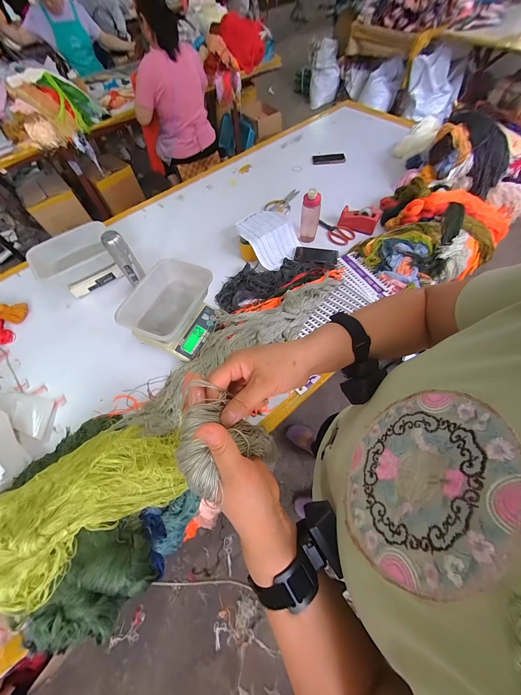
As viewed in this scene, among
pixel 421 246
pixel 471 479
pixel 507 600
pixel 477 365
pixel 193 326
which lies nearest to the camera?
pixel 507 600

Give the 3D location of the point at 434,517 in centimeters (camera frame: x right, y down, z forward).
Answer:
(12.1, 11.8, 17.9)

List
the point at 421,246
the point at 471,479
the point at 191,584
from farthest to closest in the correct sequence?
the point at 191,584, the point at 421,246, the point at 471,479

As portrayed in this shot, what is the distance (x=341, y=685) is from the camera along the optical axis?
22.0 centimetres

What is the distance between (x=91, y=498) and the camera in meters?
0.52

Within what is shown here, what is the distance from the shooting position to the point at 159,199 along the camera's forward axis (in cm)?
131.3

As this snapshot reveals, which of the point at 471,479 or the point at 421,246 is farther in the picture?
the point at 421,246

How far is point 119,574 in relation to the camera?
0.46m

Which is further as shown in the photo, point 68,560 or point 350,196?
point 350,196

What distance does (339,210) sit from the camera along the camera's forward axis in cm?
155.2

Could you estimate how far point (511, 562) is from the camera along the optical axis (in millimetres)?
139

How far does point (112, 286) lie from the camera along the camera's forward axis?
1044 mm

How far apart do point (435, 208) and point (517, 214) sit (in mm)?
421

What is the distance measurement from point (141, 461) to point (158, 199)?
1.28 meters

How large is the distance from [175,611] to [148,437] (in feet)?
2.85

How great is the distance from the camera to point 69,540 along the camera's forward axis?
1.616 feet

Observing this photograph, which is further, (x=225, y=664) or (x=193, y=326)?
(x=225, y=664)

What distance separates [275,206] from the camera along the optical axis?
1.22 m

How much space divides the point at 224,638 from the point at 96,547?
874 mm

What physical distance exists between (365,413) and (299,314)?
0.57 m

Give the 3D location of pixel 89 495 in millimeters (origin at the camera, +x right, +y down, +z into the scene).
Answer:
(-342, 297, 515)

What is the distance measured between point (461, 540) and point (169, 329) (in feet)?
2.57

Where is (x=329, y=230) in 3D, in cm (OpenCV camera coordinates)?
(30.1, -51.0, 112.2)
